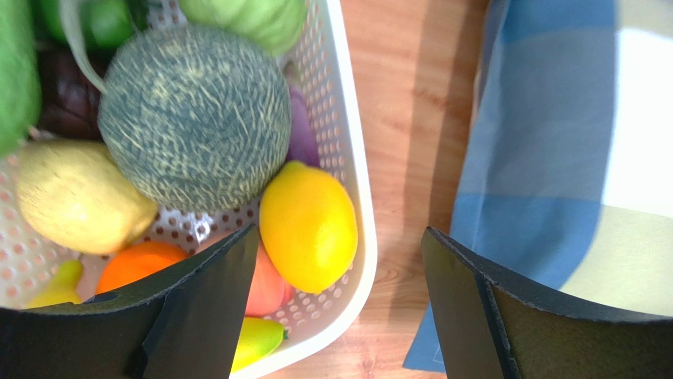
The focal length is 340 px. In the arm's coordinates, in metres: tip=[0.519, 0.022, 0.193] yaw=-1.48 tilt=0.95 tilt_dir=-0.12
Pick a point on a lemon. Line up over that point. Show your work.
Lemon: pixel (308, 225)
Going straight down, the gripper lands at: (310, 228)
Error right in the picture ≈ -0.001 m
Error up in the picture ≈ 0.001 m
Picture right, in the arm's axes = (cos(yaw), sin(yaw)) = (cos(-1.48), sin(-1.48)) = (0.091, -0.996)
Picture up, in the arm's axes = (-sin(yaw), cos(yaw)) = (0.996, 0.091)
Move = error right × picture right + error up × picture up = -0.001 × (0.091, -0.996) + 0.001 × (0.996, 0.091) = (0.001, 0.001) m
New position = tip + move = (0.519, 0.022) + (0.001, 0.001) = (0.520, 0.023) m
Distance to move = √(0.001² + 0.001²) = 0.001 m
Lined up before the move (within 0.02 m)? 0.001 < 0.02, so yes
